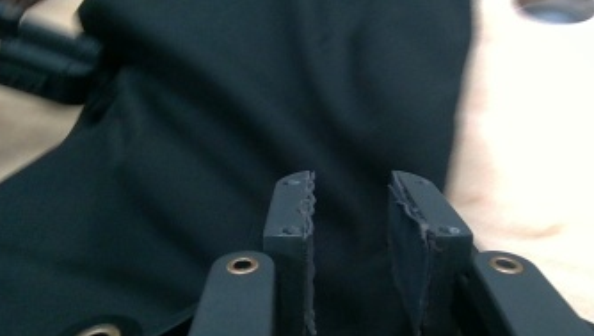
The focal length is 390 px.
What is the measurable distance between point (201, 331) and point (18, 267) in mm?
180

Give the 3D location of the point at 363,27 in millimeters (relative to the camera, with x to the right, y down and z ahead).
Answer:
(41, -85, 235)

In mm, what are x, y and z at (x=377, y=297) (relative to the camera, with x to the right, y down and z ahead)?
(30, 47, 138)

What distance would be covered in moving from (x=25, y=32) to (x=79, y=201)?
9.7 cm

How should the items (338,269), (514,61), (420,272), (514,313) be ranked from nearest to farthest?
(514,313), (420,272), (338,269), (514,61)

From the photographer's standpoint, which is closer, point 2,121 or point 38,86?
point 38,86

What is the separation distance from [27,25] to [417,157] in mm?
217

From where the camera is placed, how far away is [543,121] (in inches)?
7.37

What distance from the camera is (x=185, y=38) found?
0.240 m

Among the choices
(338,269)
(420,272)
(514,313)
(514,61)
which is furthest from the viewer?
(514,61)

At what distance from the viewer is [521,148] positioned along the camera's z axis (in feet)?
0.592

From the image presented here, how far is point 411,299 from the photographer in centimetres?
8.2

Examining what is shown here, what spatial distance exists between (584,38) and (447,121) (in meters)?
0.108

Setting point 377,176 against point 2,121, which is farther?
point 2,121

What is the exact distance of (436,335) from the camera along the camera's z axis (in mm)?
77

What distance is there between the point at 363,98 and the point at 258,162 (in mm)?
63

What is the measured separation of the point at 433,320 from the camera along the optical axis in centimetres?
7.6

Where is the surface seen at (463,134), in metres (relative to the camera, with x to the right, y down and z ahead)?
(0.085, -0.017, 0.193)

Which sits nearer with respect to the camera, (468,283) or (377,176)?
(468,283)

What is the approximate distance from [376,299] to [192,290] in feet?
0.268

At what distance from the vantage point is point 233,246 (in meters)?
0.176

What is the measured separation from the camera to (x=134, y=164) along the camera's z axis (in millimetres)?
210

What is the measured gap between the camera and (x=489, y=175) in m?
0.175
